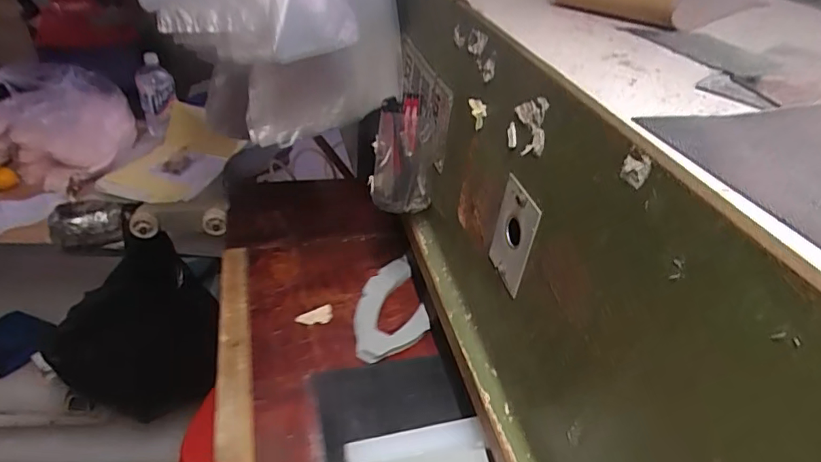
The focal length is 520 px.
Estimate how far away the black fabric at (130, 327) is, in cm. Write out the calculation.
Edge pixels: (170, 238), (61, 379)
Physical size ≈ 34.0 cm
Apparent size = sqrt((170 - 61)^2 + (379 - 238)^2) = 178 px
Depth = focal length * physical size / apparent size = 520 * 34.0 / 178 = 99.3 cm
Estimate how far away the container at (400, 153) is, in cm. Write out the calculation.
Edge pixels: (406, 94), (401, 213)
Physical size ≈ 14.7 cm
Apparent size = sqrt((406 - 401)^2 + (213 - 94)^2) = 119 px
Depth = focal length * physical size / apparent size = 520 * 14.7 / 119 = 64.2 cm
